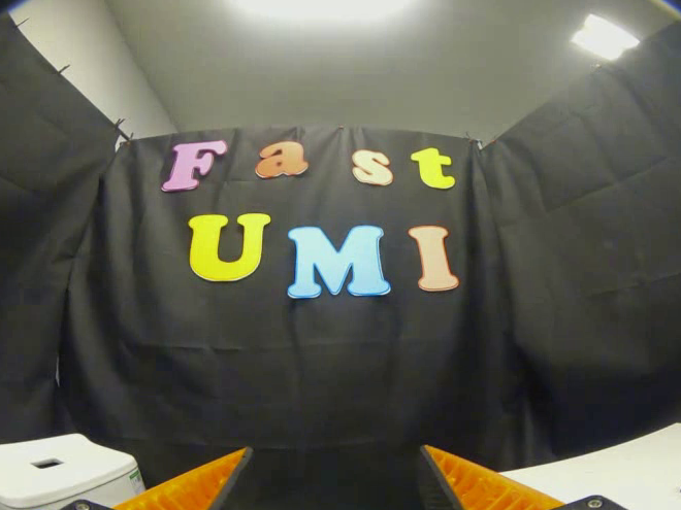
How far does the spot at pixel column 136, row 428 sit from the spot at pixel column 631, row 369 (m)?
~1.564 m.

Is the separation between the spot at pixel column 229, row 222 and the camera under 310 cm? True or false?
True.

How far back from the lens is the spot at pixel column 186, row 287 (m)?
~1.136 m.

